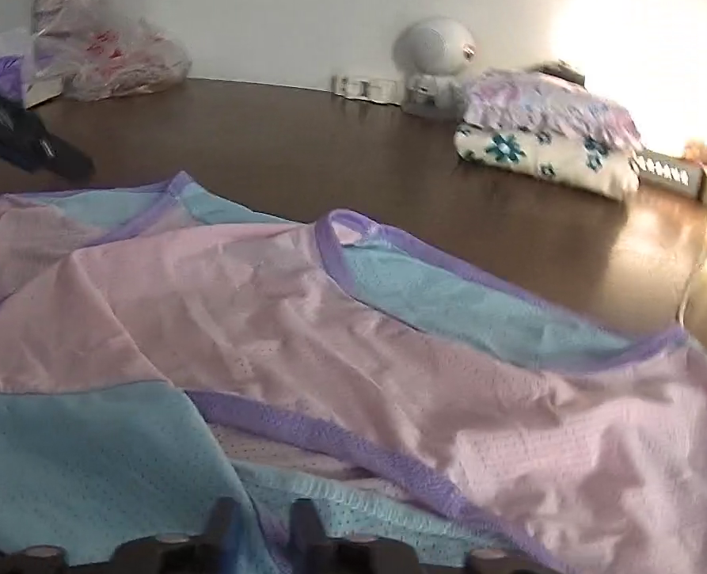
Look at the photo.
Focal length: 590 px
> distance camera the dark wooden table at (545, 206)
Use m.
0.468 meters
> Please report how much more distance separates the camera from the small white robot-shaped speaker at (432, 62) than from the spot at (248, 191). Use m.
0.288 meters
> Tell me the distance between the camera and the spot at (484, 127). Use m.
0.527 meters
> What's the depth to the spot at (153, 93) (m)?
0.800 meters
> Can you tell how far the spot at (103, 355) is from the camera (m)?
0.221 meters
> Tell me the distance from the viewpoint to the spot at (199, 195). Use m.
0.394 meters
